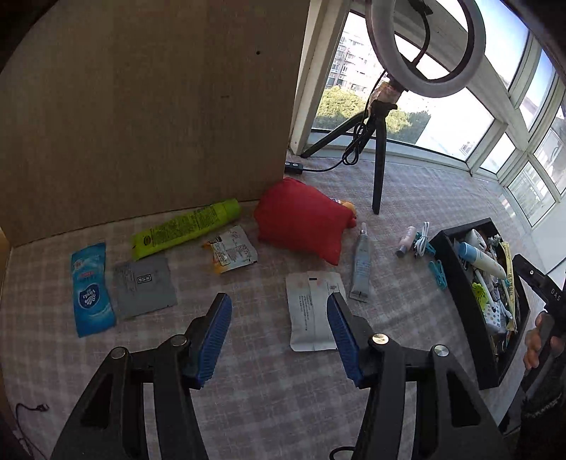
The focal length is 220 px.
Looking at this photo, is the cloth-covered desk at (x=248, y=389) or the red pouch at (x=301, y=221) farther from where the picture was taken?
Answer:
The red pouch.
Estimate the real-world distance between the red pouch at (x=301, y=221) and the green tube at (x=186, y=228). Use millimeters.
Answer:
141 millimeters.
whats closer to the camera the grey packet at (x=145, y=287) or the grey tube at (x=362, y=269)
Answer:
The grey packet.
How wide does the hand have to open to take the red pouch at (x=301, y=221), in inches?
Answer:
4.4 inches.
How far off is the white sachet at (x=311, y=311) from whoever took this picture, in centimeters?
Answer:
23.9 centimeters.
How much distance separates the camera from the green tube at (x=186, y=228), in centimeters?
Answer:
25.3 centimeters.
